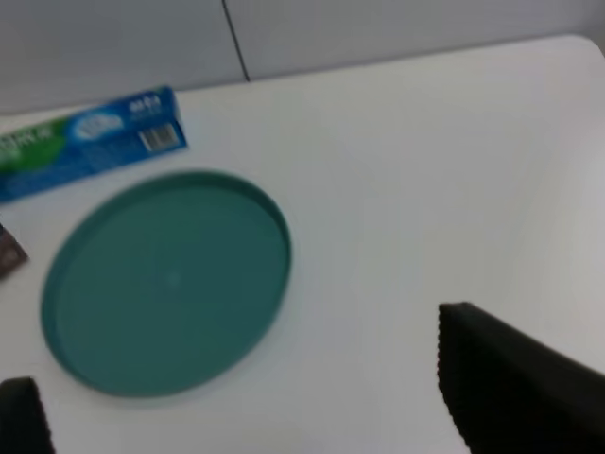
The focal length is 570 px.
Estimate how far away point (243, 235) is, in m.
0.488
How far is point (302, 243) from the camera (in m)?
0.479
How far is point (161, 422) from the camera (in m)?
0.376
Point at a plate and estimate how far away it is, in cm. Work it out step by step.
Position in the image: (165, 279)
Endpoints: (52, 351), (283, 219)
Apparent size = sqrt((283 - 52)^2 + (351 - 219)^2) = 266 px
Actual size: about 20.3 cm
Depth = focal length * actual size / apparent size = 570 * 20.3 / 266 = 43.5 cm
